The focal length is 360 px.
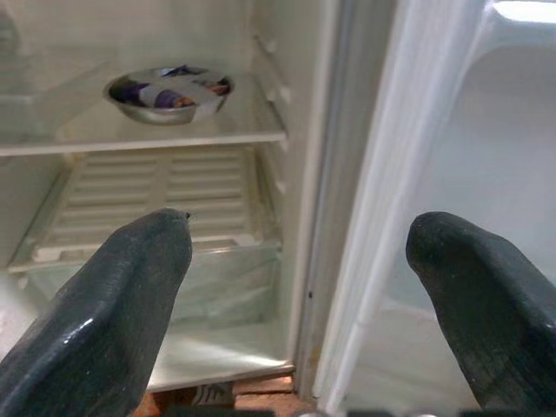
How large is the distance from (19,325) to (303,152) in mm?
455

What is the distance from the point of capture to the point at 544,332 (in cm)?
5.8

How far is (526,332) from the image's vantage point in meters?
0.06

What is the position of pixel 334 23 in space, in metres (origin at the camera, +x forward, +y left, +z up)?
(0.249, -0.039, 0.131)

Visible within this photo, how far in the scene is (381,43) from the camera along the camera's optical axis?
0.680ft

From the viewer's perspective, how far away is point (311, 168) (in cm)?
34.8

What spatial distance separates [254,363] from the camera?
24.07 inches

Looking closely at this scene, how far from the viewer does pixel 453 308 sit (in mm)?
83

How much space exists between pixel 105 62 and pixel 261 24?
0.24m

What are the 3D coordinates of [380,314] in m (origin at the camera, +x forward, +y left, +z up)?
(0.299, -0.085, -0.090)

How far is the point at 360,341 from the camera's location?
31.1 centimetres

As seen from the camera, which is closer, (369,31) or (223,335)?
(369,31)

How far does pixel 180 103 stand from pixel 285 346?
1.392 ft

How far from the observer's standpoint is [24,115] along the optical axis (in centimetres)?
39.4

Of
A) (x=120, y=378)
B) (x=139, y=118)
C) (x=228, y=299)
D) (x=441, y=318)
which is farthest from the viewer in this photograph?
(x=228, y=299)

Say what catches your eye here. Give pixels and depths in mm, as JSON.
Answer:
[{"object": "steel bowl", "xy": [169, 93], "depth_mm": 434}]

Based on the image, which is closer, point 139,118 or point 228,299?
point 139,118

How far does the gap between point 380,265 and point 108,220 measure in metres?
0.42
